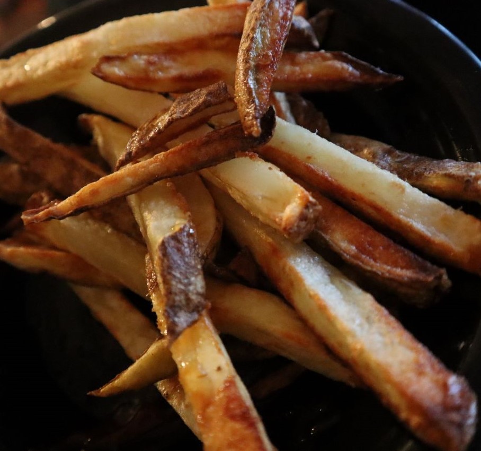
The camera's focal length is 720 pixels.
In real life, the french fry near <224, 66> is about 72 mm long.
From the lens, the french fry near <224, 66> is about 169 mm away.
